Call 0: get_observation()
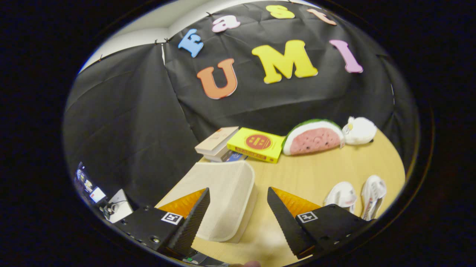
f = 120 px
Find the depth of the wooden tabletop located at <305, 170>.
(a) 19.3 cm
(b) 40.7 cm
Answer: (b)
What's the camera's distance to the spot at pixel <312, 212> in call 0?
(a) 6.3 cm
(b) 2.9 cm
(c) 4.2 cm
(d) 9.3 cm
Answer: (a)
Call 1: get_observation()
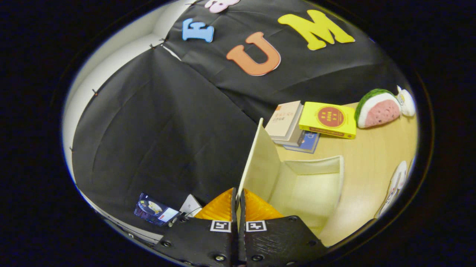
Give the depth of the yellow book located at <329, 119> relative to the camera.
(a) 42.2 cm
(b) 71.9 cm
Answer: (a)
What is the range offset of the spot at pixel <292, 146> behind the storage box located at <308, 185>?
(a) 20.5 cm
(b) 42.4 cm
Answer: (a)
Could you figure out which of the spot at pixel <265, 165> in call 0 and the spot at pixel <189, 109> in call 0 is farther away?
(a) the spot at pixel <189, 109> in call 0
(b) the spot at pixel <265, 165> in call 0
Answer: (a)
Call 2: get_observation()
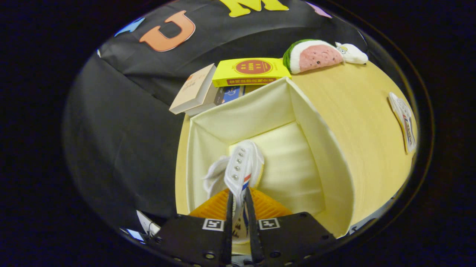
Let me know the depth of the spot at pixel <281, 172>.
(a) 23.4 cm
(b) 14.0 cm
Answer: (a)
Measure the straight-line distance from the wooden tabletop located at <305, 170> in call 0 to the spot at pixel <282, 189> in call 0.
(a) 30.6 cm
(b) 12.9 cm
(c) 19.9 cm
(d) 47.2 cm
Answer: (b)
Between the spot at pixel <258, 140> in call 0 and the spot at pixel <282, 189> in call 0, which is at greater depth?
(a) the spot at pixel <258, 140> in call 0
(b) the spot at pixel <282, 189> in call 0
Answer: (a)
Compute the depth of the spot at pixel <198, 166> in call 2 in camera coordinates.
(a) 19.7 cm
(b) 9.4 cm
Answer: (a)
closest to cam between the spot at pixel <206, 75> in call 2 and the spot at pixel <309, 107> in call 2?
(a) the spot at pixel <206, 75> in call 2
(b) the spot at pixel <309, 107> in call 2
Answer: (b)
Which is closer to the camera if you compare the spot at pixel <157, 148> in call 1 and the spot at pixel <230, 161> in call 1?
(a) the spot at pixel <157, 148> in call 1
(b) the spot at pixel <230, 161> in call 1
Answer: (a)
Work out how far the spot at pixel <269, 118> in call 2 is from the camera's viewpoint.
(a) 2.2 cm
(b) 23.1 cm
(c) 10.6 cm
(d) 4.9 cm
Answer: (b)
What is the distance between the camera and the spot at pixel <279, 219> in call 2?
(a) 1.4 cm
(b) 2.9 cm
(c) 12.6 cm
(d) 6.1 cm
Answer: (d)
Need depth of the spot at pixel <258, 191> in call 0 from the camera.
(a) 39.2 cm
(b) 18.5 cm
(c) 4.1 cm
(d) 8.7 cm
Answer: (a)
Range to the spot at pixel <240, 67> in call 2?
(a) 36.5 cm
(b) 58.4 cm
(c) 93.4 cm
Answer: (a)
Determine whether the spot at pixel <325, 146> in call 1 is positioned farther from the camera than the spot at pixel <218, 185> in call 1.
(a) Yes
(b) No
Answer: (b)
